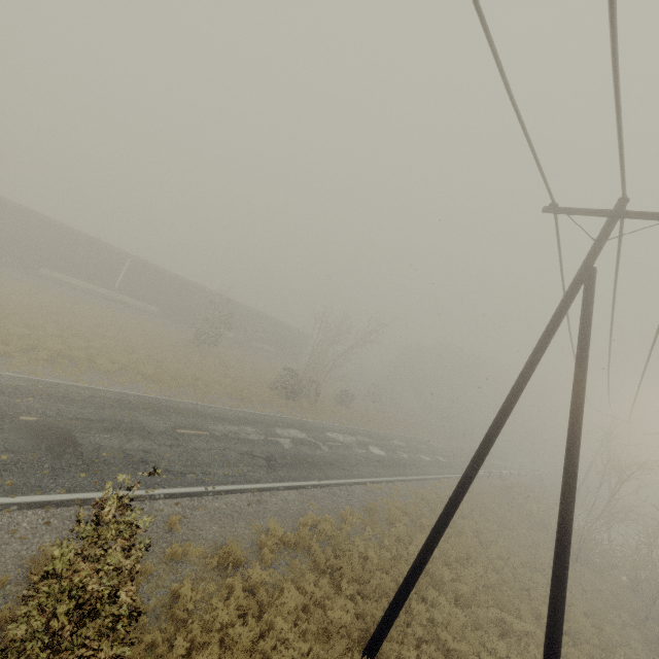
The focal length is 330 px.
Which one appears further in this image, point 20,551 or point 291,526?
point 291,526

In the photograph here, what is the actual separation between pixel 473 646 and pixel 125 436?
1298 centimetres

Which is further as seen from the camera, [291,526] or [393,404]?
[393,404]

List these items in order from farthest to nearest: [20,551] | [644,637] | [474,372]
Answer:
[474,372]
[644,637]
[20,551]

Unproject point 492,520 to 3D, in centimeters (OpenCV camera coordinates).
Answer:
(1061, 1242, 2142)

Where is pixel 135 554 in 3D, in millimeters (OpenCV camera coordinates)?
(-2998, 3475, 5090)

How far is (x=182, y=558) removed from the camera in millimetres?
8219

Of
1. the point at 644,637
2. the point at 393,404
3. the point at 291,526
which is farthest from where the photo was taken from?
the point at 393,404

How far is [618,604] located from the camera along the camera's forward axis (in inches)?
695

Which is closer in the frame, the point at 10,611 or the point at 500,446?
the point at 10,611

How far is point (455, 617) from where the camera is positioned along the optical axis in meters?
11.1

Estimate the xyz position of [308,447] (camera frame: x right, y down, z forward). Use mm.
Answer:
(-1219, 6810, 19031)

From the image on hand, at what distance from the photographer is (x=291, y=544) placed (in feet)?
34.1

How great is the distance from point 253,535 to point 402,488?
1266cm

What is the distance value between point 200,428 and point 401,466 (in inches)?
601

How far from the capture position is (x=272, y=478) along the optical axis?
1389 cm

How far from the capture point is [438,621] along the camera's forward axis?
10.2 m

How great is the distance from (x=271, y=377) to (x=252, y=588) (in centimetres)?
2616

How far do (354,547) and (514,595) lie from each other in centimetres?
774

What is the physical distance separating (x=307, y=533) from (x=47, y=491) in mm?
7176

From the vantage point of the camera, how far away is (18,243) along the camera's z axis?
25.7 meters

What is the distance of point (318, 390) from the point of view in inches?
1154
